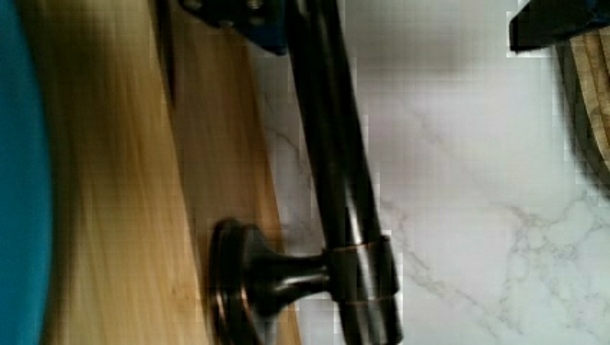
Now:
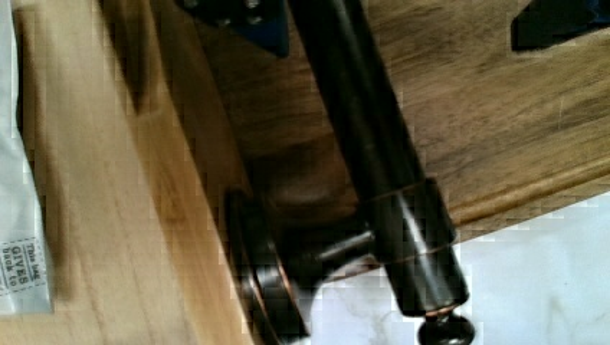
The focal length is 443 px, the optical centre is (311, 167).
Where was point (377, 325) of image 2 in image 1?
out of view
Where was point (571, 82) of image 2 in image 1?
out of view
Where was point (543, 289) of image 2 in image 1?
out of view
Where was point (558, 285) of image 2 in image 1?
out of view
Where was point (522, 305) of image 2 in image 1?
out of view
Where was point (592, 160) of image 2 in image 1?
out of view
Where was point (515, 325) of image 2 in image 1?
out of view
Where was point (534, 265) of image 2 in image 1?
out of view
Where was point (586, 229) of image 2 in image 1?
out of view
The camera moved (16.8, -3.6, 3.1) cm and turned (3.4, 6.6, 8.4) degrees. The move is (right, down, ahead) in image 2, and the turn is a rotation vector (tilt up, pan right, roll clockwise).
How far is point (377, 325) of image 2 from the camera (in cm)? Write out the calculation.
Same point in image 1: out of view, so can't triangulate
Depth by eye ≈ 21.1 cm
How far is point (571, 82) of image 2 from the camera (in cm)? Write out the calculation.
Same point in image 1: out of view, so can't triangulate
Depth by eye ≈ 20.3 cm
